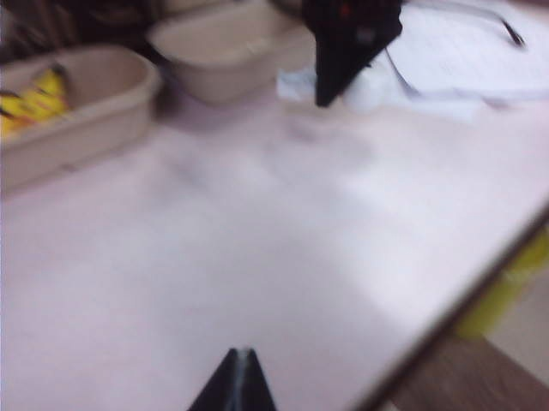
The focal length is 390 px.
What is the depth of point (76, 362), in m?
0.193
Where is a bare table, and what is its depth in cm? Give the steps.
Location: (258, 258)
Opposite edges: (8, 257), (495, 257)
Apparent size = 495 - 8 = 487 px
Actual size: about 29.6 cm
Distance from the camera = focal length * actual size / apparent size = 390 * 29.6 / 487 = 23.7 cm
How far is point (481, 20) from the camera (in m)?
0.512
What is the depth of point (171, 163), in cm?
30.3
